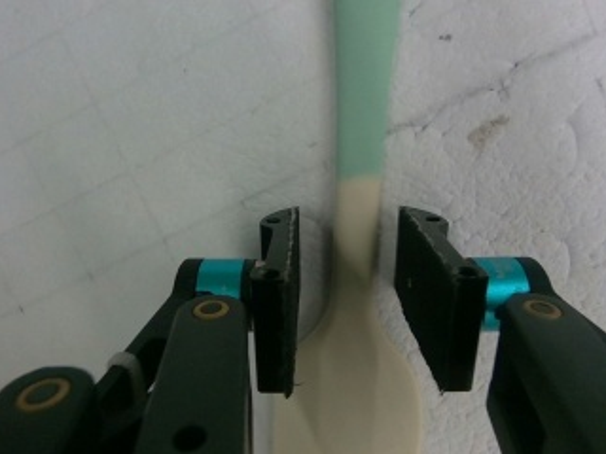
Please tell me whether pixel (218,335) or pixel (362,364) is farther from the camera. pixel (362,364)
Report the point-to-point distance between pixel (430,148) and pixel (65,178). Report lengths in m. 0.102
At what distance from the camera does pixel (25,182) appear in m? 0.118
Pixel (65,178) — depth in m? 0.116
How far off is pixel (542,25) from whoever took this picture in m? 0.100
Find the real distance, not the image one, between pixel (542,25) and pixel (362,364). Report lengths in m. 0.099
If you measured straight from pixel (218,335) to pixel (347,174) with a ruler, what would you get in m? 0.063
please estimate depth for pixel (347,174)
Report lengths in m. 0.110
